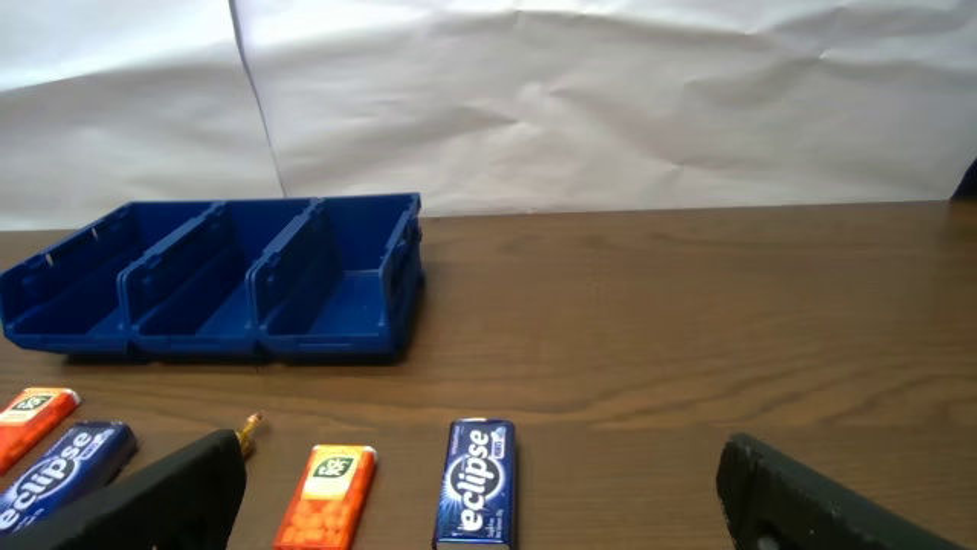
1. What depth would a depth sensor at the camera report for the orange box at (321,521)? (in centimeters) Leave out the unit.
25.4
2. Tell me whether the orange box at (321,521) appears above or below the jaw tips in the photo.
below
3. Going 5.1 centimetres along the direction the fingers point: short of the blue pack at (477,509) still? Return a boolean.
true
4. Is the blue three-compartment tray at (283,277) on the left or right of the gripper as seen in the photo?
left
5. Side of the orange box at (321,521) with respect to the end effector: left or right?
left
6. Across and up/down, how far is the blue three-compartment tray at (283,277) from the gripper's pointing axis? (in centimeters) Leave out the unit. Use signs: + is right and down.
(-16.2, 10.8)
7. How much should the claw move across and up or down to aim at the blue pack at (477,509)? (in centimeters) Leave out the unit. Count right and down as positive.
(-0.6, 14.3)
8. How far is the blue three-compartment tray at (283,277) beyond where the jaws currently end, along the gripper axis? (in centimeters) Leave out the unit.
26.5
